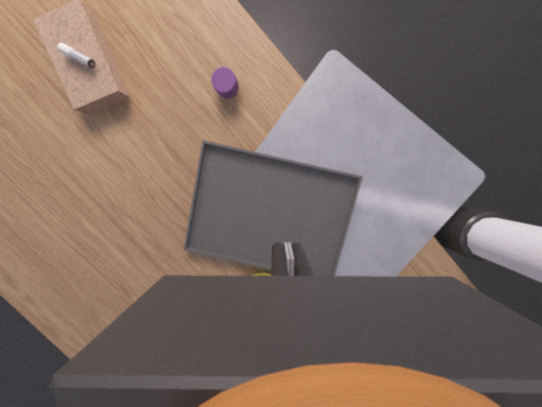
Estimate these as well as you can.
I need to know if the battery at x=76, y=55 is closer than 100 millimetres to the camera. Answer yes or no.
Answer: no
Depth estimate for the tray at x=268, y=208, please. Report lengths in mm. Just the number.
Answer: 387
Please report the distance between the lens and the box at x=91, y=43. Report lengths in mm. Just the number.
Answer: 336
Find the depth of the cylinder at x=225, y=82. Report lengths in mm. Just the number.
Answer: 338
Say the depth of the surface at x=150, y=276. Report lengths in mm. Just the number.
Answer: 418
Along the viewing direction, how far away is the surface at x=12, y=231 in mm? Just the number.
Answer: 414
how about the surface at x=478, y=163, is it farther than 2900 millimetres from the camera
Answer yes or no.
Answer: no
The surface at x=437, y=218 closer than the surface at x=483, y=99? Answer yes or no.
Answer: yes
